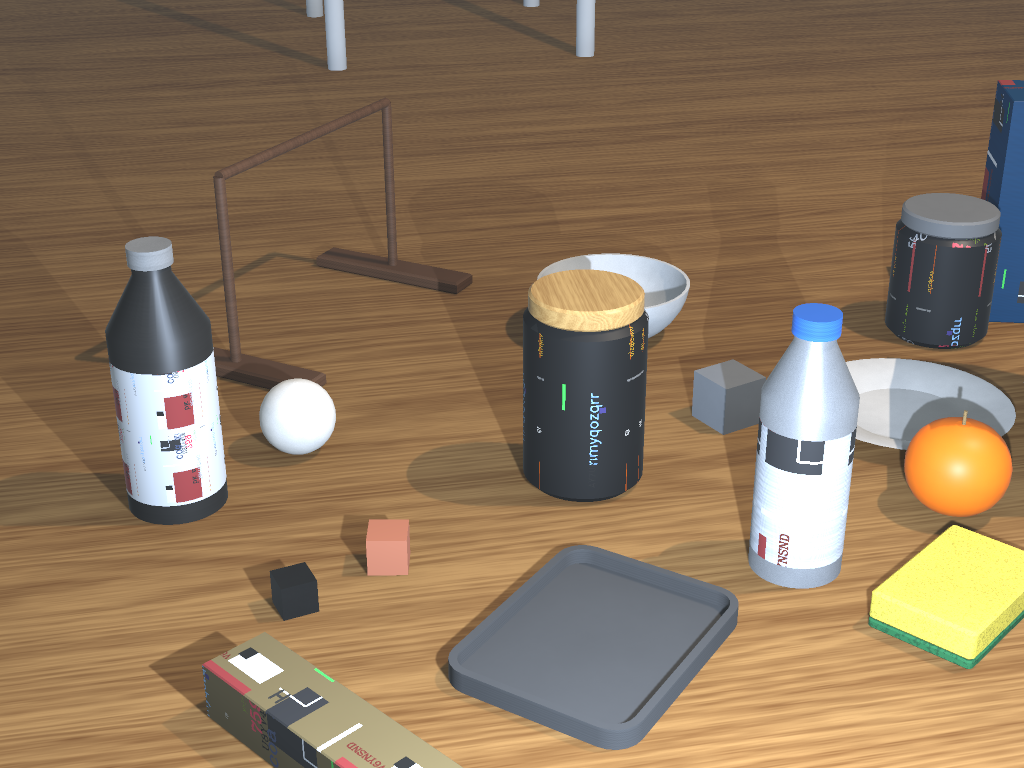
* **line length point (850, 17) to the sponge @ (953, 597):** 70.6 inches
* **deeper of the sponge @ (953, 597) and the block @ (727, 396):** the block
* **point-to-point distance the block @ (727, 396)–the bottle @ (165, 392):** 16.6 inches
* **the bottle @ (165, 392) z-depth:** 38.4 inches
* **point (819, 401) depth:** 35.1 inches
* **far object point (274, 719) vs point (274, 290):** point (274, 290)
